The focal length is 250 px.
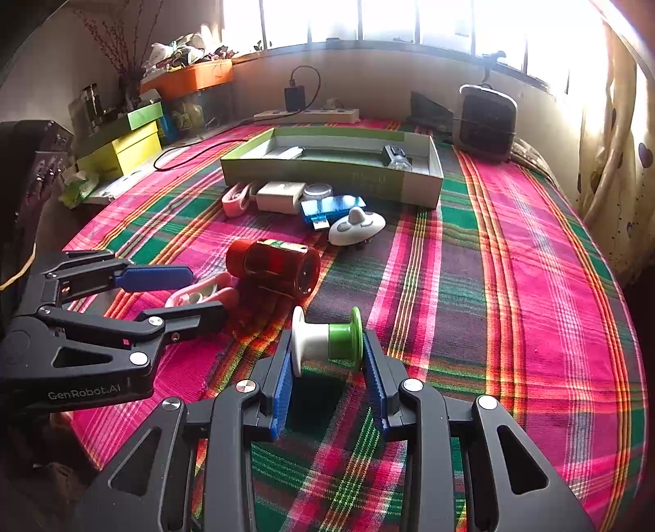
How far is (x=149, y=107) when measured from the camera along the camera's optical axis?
1.276 feet

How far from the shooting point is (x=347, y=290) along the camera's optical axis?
0.160 m

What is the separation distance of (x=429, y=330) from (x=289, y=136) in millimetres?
347

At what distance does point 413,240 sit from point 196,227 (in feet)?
0.656

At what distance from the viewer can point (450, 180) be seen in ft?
0.893

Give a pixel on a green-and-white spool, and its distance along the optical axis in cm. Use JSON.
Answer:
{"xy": [328, 342], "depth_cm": 10.8}

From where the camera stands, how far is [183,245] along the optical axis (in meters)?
0.202

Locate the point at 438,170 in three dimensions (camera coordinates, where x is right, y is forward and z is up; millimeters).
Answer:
(115, 224, 107)

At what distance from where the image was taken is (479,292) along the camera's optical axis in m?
0.152

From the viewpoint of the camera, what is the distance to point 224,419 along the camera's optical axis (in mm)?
61

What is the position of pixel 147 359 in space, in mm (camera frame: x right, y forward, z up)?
(-68, 74, -32)

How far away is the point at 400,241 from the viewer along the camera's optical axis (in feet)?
0.631

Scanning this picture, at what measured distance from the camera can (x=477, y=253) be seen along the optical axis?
179 millimetres

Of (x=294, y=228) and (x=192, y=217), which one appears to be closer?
(x=294, y=228)

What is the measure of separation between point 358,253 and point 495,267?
0.112 metres

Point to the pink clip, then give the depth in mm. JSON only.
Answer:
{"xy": [217, 287], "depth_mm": 155}

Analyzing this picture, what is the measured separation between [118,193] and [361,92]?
0.599 metres

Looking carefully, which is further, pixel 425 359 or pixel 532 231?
pixel 532 231

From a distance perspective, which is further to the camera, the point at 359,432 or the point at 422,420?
the point at 359,432
